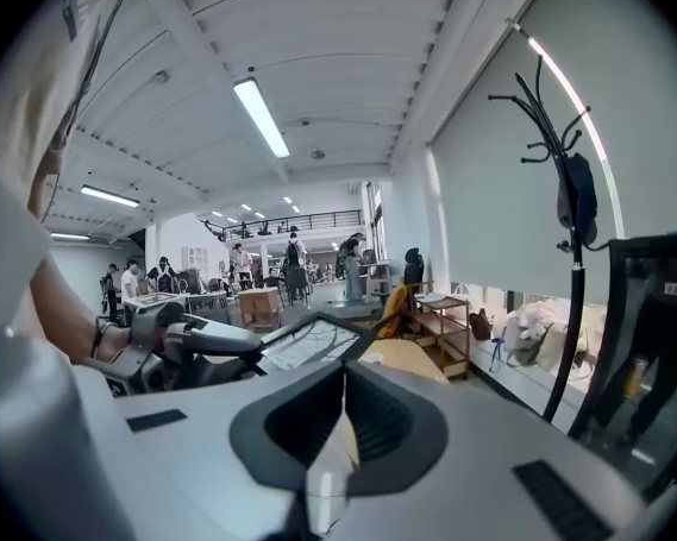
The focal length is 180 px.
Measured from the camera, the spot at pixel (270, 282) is 350 centimeters away.
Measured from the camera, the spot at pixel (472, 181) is 131 centimeters away.
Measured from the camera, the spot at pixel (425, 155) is 193 centimeters away.
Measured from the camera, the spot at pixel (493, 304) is 156 centimeters away.
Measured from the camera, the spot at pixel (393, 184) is 306 centimeters away.
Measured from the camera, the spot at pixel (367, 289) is 349 centimeters away.
